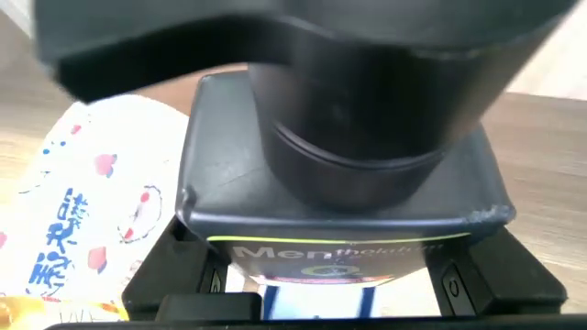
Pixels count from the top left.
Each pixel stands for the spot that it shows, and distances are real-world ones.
Euclidean distance point (520, 122) to point (537, 78): 6.8 cm
point (537, 78) depth estimate: 32.8 cm
point (544, 202) camera depth: 31.9 cm
camera-to-point (124, 180) distance: 33.8 cm
deeper object, point (558, 61) vs point (537, 148): point (537, 148)
point (544, 202)–point (537, 148) distance: 7.6 cm
Euclidean distance point (558, 61) to point (50, 103): 69.6 cm
